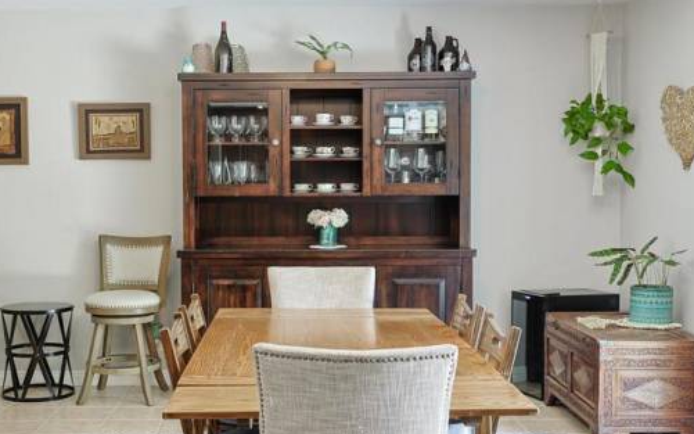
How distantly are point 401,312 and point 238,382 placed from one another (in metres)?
1.37

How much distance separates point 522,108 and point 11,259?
347 centimetres

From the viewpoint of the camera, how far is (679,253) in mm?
4570

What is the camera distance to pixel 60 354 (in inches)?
197

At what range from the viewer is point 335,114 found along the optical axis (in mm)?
5221

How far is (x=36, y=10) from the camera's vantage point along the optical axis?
16.9 ft

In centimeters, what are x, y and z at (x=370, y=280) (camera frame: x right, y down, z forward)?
(11, 30, 385)

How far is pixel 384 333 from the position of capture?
3.11m

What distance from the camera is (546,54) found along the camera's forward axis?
543cm

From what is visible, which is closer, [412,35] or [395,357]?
[395,357]

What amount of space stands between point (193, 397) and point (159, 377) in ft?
9.42

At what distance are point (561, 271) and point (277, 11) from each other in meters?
2.50

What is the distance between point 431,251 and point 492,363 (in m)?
2.28

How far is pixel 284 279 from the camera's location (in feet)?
12.5

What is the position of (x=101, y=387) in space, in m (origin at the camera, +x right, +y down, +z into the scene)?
(-1.54, 1.07, 5.06)

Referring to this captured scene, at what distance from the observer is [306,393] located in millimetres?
1837

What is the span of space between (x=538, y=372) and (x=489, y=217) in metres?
1.02

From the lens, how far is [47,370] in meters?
4.90

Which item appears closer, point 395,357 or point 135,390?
point 395,357

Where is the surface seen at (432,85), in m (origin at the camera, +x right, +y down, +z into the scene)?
(0.51, -0.79, 4.97)
